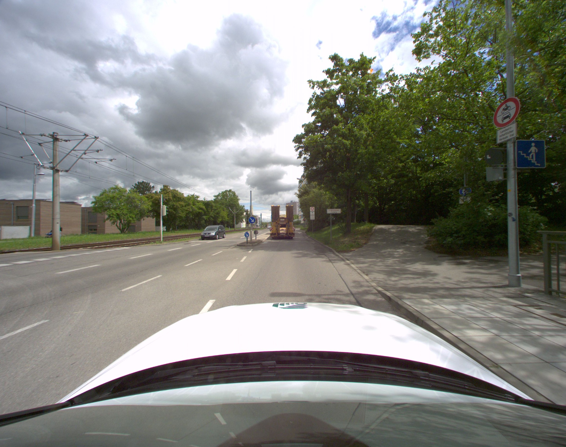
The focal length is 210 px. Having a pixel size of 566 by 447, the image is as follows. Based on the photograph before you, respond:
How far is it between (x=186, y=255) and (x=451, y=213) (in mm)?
13316

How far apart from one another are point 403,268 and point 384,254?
2792 millimetres

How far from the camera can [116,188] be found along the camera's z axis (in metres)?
29.4

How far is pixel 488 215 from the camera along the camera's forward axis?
8411 mm

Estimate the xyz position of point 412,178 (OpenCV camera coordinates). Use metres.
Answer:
(12.39, -4.28, 20.90)

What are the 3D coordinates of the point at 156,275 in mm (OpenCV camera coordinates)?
(-4007, 1617, 6490)

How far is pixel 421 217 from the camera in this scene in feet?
73.8

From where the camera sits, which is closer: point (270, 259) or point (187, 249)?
point (270, 259)

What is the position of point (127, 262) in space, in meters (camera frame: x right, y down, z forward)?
(-6.90, 1.71, 9.17)

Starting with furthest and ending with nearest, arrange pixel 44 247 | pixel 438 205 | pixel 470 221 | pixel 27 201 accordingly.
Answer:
pixel 27 201, pixel 438 205, pixel 44 247, pixel 470 221

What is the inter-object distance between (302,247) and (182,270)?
26.4 feet

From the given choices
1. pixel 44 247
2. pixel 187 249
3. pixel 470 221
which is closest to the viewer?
pixel 470 221

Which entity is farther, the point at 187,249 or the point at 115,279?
the point at 187,249

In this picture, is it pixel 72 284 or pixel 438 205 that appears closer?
pixel 72 284

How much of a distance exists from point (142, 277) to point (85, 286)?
1.23 m

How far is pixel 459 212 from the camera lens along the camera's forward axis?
833cm

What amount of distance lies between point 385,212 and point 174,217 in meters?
38.0

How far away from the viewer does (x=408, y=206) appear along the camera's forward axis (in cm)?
2706

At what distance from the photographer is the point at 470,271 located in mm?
6017

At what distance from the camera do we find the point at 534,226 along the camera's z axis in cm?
969

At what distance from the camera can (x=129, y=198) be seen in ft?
96.8

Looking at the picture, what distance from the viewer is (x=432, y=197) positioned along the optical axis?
1922cm

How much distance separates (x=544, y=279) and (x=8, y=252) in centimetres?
2258
